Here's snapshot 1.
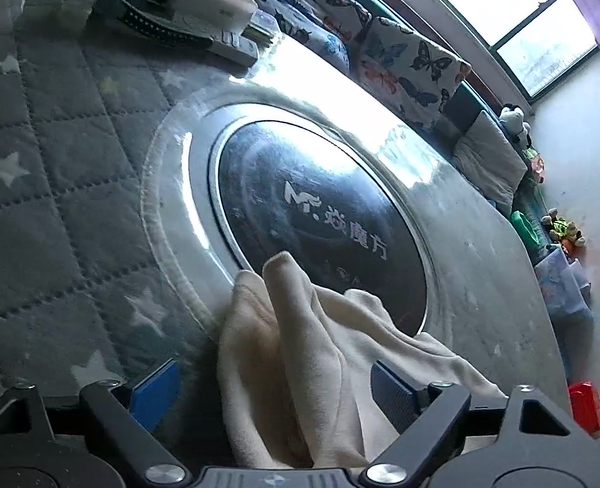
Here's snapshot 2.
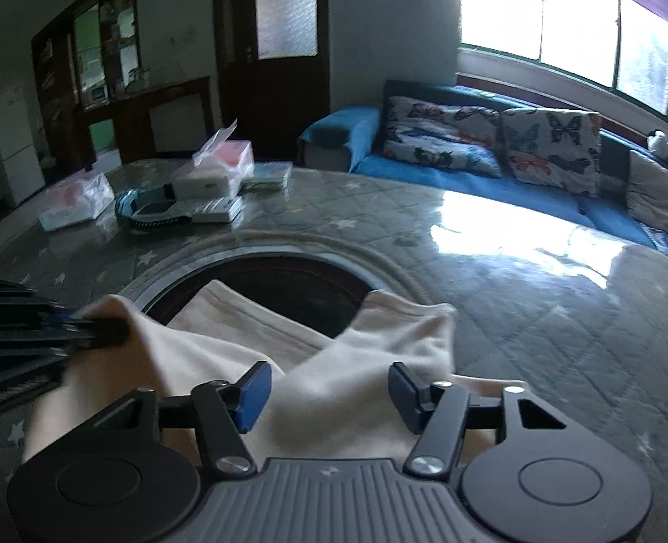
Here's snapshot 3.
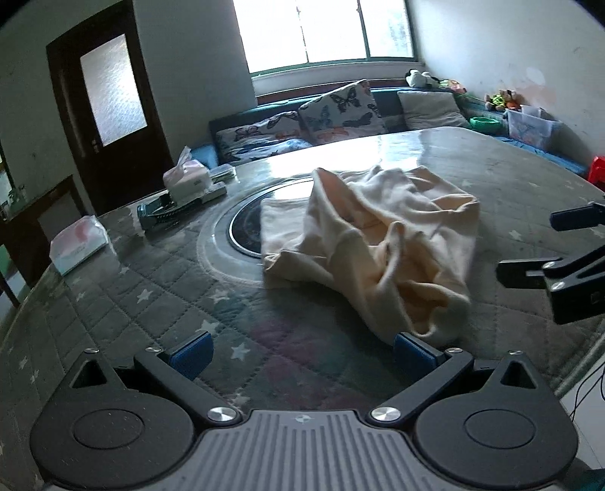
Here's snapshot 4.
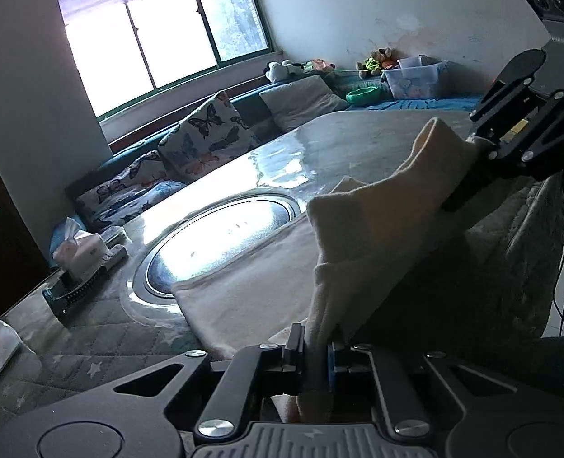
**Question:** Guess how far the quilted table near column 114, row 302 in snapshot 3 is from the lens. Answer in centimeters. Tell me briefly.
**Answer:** Maybe 29.2 cm.

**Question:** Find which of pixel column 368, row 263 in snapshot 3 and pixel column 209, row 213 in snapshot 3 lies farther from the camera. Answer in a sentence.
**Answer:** Pixel column 209, row 213 in snapshot 3 is the more distant one.

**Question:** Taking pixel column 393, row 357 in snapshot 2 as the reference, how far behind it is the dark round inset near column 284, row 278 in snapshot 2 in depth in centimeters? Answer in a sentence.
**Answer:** It's 9.8 cm farther away.

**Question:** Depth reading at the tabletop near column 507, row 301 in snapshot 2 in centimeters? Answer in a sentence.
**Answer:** It's roughly 27.6 cm from the lens.

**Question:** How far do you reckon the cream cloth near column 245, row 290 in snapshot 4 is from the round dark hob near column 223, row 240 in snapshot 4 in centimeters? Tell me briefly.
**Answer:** 15.7 cm or so.

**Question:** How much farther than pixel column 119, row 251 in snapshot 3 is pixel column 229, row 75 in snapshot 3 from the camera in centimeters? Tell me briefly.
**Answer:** Approximately 134.6 cm.

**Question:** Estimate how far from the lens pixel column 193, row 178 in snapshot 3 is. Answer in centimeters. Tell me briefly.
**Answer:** About 49.9 cm.

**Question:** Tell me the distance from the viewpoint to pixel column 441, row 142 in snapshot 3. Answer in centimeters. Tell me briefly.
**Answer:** Maybe 58.6 cm.

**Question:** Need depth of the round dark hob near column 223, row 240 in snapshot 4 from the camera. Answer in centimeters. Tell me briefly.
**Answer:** 47.1 cm from the camera.

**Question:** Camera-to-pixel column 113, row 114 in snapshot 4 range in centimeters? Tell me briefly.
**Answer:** Somewhere near 256.8 cm.

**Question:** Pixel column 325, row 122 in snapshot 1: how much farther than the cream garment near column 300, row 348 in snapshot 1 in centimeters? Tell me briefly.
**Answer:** 24.9 cm, approximately.

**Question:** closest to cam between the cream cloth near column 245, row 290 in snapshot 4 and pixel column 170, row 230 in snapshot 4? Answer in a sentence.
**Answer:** The cream cloth near column 245, row 290 in snapshot 4 is closer to the camera.

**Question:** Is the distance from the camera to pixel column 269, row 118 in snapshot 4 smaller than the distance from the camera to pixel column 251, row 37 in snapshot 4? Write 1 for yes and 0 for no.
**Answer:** 1

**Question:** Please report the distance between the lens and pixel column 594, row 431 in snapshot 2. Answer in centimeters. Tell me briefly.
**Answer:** 16.3 cm, roughly.

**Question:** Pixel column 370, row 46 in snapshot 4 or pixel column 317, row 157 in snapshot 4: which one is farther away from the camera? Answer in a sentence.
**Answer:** I'd go with pixel column 370, row 46 in snapshot 4.

